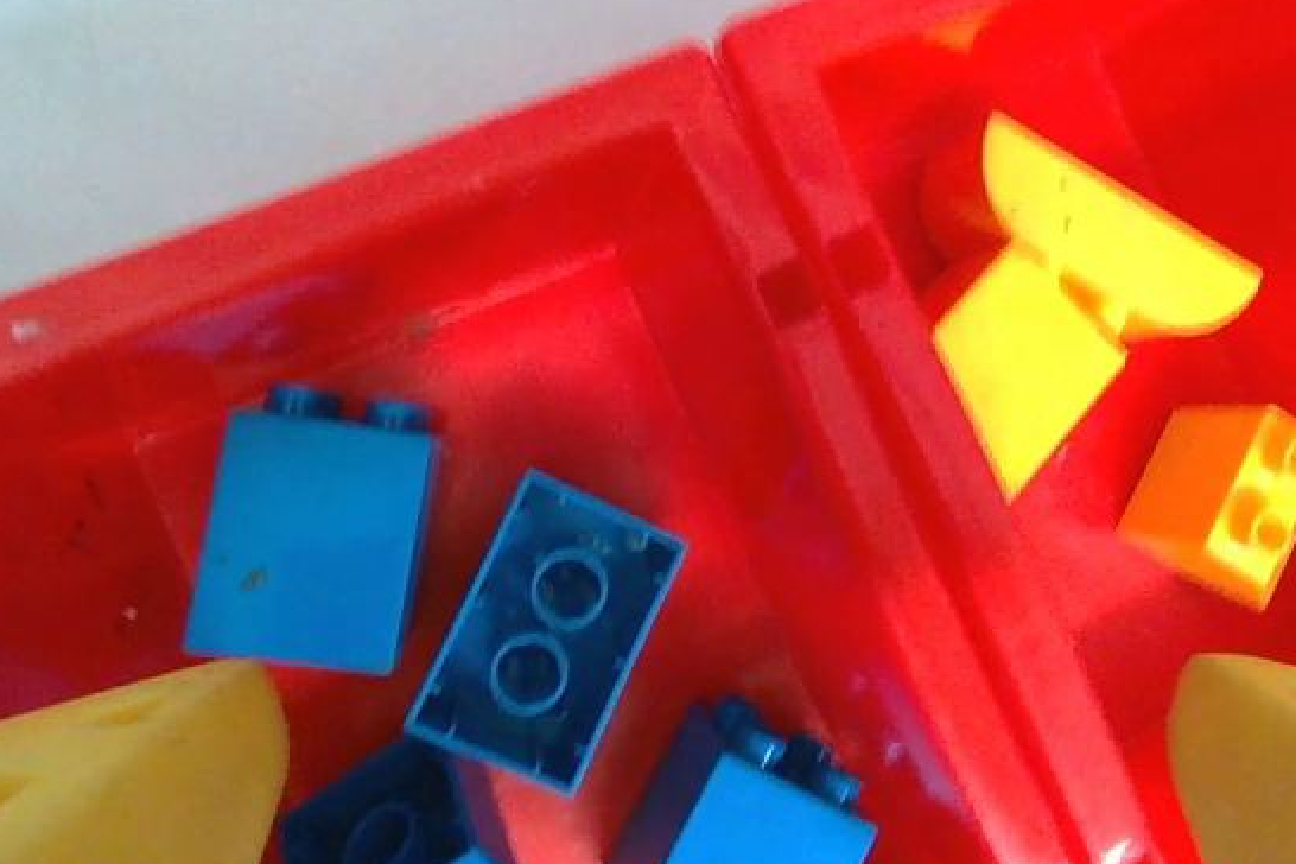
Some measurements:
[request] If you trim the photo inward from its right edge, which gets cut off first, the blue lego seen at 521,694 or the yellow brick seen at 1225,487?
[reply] the yellow brick
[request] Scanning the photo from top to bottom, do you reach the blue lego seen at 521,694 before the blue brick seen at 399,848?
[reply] yes
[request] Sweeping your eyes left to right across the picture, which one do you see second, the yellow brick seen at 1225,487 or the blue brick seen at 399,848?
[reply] the yellow brick
